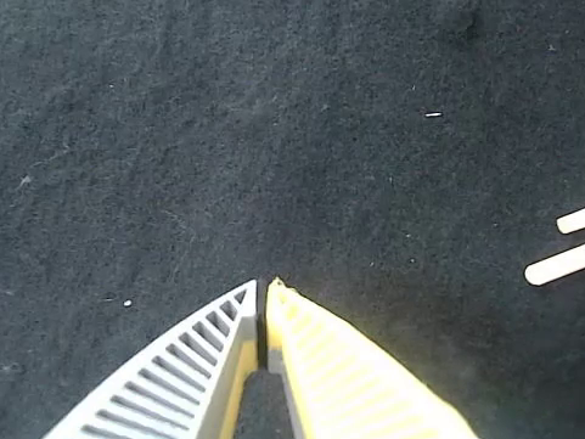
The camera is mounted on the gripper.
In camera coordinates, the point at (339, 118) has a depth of eighteen centimetres.
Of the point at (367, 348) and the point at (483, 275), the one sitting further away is the point at (483, 275).
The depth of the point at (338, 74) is eighteen centimetres.
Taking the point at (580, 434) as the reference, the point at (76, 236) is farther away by four centimetres.
